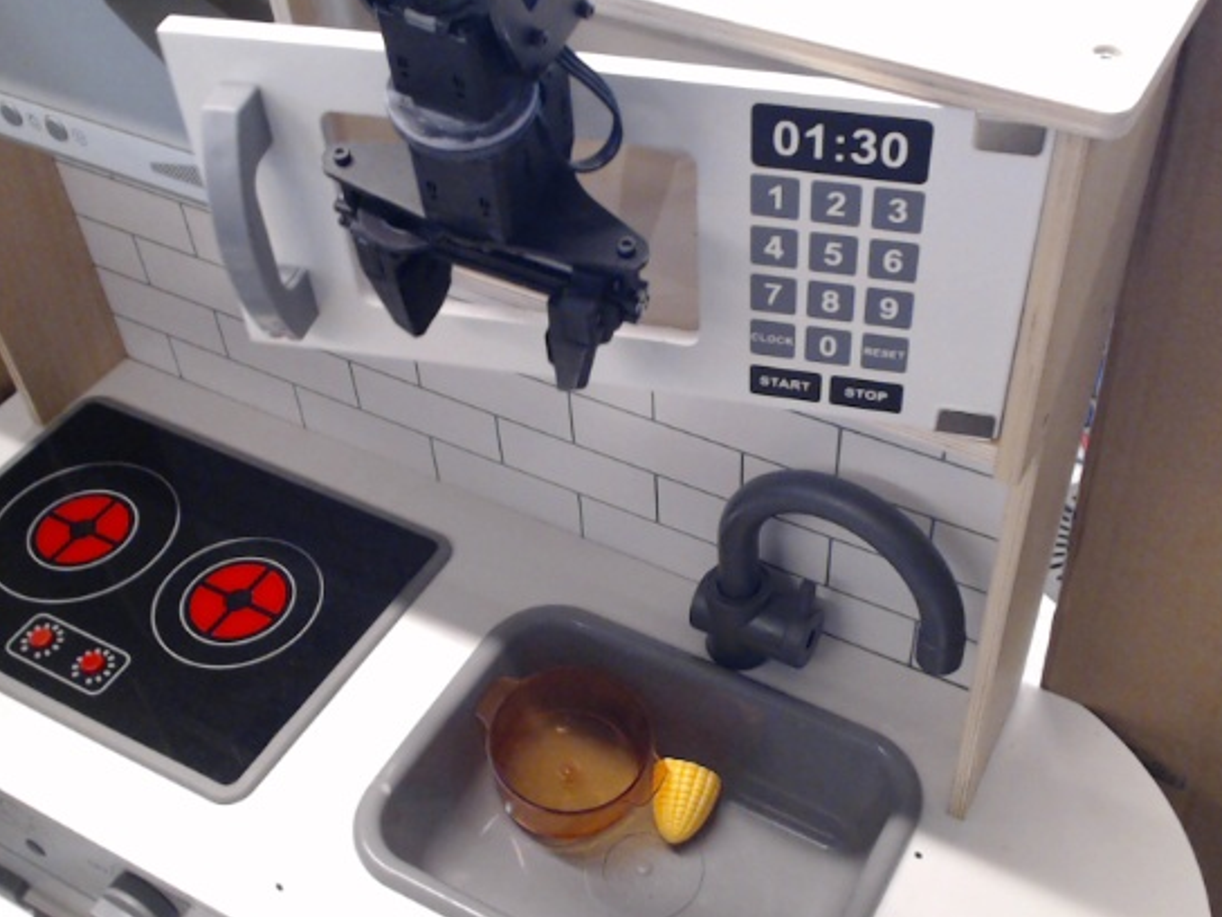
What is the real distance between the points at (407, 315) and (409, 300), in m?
0.007
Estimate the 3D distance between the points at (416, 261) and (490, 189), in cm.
7.5
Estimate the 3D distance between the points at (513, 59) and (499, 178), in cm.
4.5
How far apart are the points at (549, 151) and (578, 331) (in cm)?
5.3
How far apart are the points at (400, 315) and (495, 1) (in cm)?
15.8
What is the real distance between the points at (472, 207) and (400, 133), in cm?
3.4
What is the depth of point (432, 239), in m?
0.42
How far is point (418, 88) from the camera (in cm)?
34.7
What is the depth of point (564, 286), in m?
0.41
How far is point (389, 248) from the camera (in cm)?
41.4
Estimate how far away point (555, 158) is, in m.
0.40
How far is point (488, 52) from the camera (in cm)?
33.0
